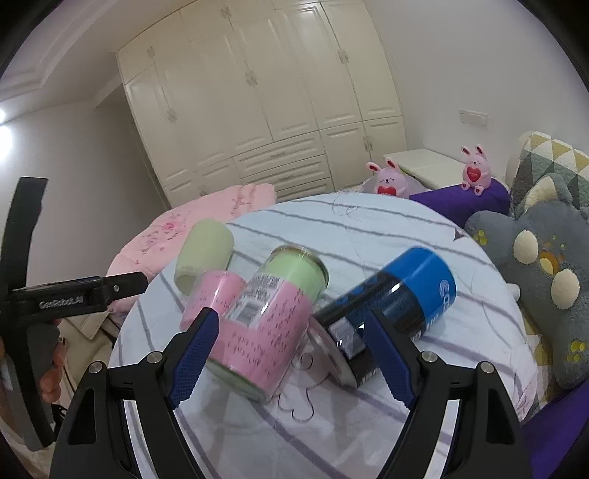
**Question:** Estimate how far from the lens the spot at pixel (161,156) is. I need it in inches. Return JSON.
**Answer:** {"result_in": 71.2}

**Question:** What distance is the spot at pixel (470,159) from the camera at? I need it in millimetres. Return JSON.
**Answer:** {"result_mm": 537}

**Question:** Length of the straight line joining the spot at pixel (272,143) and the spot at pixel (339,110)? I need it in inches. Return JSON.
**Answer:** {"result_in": 25.7}

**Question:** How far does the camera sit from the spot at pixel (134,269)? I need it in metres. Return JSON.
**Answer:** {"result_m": 0.861}

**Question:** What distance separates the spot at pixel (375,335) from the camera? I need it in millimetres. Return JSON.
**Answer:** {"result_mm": 98}

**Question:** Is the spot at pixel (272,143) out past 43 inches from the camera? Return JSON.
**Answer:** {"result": true}

